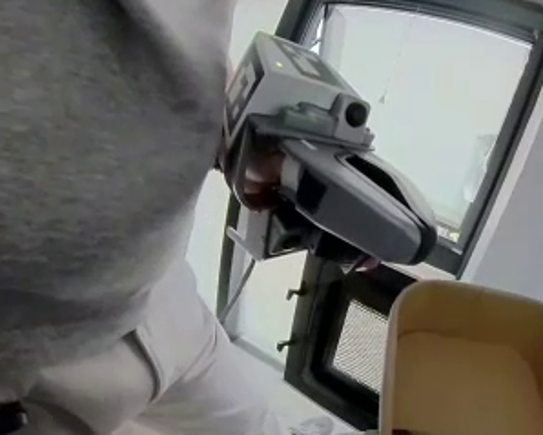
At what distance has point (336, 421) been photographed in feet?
2.80

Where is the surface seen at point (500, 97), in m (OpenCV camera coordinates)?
(0.736, -0.493, 0.767)

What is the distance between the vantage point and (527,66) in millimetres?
595

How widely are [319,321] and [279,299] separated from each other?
0.91m

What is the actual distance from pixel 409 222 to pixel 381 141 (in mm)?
1080

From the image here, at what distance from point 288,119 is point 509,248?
513 mm

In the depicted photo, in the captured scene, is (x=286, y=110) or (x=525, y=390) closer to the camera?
(x=525, y=390)

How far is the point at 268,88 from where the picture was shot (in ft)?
0.59

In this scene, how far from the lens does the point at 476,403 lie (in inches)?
3.62

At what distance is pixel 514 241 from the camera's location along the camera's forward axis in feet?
1.33

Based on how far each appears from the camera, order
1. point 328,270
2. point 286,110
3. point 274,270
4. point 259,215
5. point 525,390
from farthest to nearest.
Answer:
1. point 274,270
2. point 328,270
3. point 259,215
4. point 286,110
5. point 525,390

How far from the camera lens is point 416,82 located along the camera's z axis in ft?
3.14

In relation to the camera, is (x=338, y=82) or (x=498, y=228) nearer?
(x=338, y=82)

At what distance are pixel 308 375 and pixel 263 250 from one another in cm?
24.0

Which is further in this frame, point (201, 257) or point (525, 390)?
point (201, 257)

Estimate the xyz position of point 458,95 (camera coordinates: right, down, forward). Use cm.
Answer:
(62.1, -49.5, 86.6)

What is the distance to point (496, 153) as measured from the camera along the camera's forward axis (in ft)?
2.15

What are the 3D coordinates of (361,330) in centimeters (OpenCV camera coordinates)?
(10.2, 13.3, 29.9)

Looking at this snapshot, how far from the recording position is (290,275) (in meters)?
1.17

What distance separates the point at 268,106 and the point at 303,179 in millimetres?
61

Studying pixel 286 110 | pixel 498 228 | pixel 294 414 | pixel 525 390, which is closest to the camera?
pixel 525 390

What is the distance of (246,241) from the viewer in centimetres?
23.7

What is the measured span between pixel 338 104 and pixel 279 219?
8.9 centimetres
